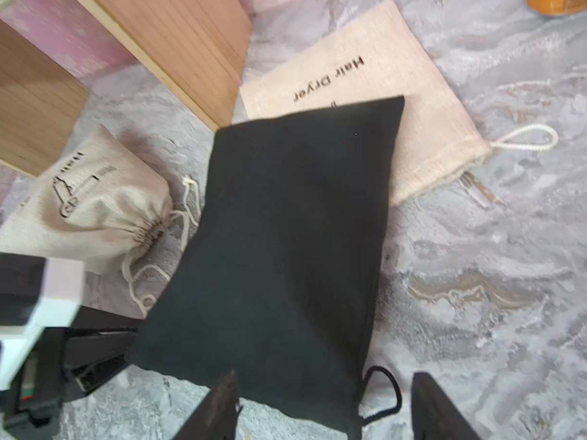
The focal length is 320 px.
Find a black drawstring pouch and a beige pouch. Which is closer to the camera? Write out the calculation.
Black drawstring pouch: at (263, 311), depth ~ 22.2 cm
Beige pouch: at (368, 63), depth ~ 35.9 cm
Comparison: 22.2 < 35.9
Closer: black drawstring pouch
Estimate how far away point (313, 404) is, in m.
0.199
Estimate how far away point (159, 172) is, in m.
0.437
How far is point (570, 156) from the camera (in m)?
0.238
